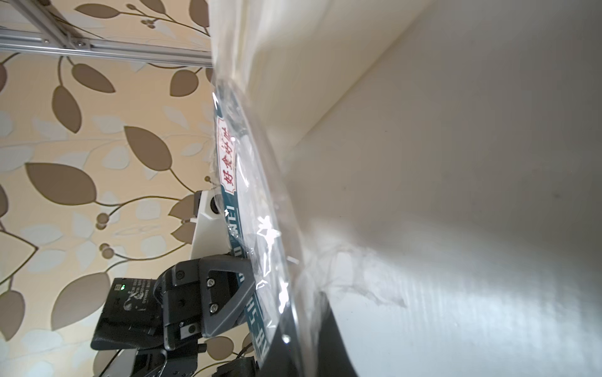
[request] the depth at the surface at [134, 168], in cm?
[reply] 63.1
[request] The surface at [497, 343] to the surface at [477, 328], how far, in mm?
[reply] 8
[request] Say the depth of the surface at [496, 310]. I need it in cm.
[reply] 9.4
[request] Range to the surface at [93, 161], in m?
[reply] 0.594
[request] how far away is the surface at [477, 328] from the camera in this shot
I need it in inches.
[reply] 4.0
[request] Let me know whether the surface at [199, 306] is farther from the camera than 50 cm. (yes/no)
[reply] No.
